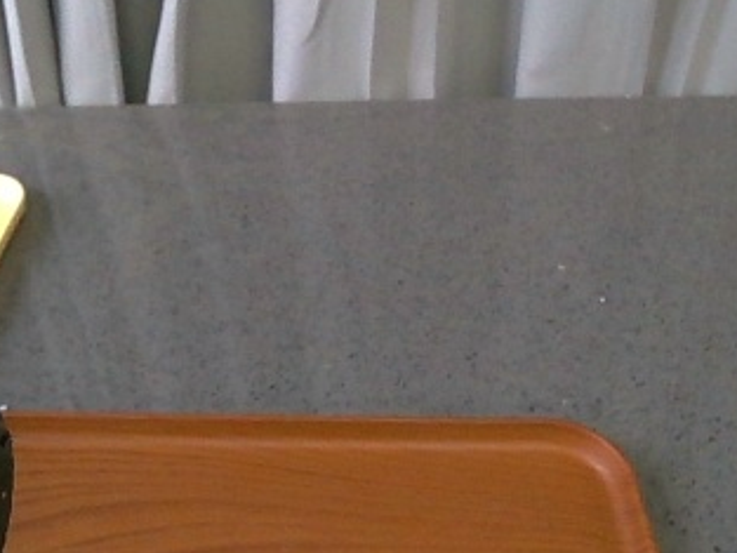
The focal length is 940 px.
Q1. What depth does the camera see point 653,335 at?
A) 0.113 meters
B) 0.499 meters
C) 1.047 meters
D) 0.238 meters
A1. B)

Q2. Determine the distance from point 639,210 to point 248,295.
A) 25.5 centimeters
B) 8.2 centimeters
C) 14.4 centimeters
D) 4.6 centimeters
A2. A)

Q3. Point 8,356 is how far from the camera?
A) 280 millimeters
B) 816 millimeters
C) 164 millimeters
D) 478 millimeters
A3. D)

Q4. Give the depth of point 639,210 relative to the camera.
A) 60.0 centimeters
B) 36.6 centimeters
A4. A)

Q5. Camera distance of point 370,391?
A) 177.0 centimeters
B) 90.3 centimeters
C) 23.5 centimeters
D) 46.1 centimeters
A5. D)

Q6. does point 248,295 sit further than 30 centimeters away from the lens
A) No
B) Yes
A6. B)

